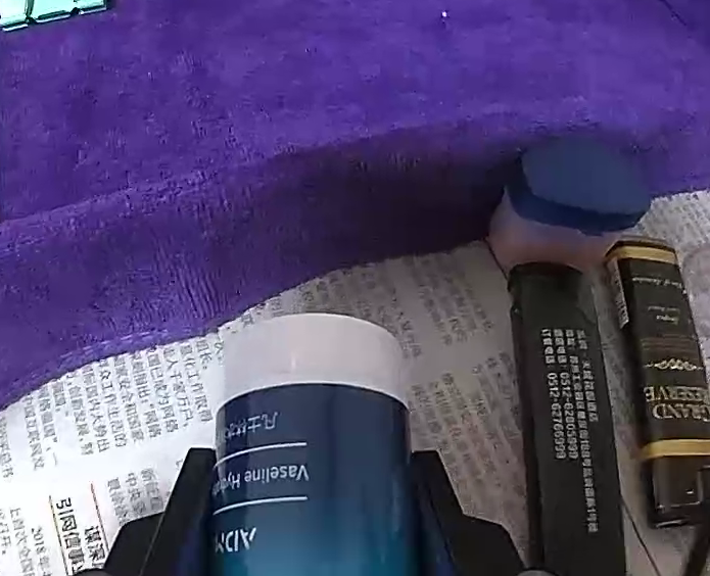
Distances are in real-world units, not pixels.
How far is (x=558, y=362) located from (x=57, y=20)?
0.660ft

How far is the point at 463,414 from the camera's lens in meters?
0.141

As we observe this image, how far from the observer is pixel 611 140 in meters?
0.148

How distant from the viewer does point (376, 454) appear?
96mm

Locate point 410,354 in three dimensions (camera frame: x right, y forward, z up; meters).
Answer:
(0.013, 0.148, -0.016)

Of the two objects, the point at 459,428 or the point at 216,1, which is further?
the point at 216,1

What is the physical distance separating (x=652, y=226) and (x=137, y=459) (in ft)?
0.522

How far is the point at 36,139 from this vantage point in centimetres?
16.6

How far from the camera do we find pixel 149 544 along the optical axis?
0.083 meters

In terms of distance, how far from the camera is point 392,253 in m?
0.158

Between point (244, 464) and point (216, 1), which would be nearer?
point (244, 464)

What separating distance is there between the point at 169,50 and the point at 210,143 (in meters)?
0.048

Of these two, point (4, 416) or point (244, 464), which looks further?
point (4, 416)

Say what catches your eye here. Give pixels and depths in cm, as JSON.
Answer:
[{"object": "pinkish container", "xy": [578, 197], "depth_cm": 13.5}, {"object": "purple fleece towel", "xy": [282, 80], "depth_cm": 18.6}]

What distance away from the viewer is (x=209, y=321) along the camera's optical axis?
0.465 feet

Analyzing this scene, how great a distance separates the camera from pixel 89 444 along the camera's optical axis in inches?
4.99

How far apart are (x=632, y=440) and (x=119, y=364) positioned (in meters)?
0.125

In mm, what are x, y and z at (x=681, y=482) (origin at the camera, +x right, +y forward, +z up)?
(76, 125, -44)
